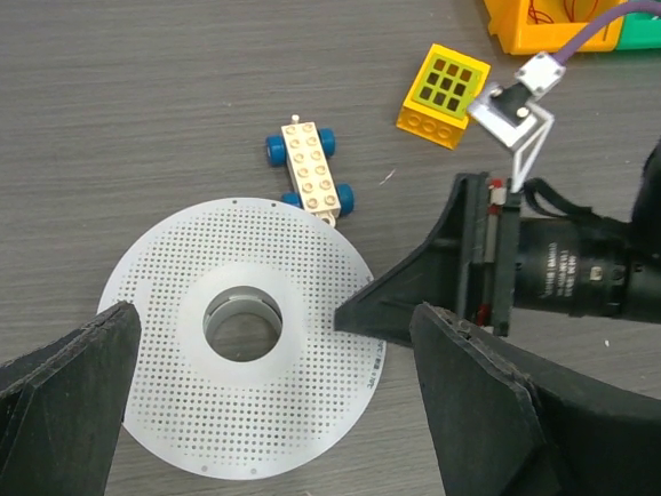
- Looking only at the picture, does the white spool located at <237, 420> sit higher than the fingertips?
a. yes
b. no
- b.
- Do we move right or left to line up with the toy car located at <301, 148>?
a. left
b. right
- b.
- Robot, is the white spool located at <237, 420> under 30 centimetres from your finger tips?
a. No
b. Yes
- b.
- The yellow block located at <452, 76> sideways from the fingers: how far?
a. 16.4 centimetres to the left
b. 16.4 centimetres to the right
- b.
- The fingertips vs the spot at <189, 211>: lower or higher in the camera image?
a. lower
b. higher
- a.
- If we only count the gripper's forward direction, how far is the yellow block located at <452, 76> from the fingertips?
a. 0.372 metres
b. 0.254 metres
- a.
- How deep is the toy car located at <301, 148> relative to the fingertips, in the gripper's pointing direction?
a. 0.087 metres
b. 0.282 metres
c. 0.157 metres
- b.
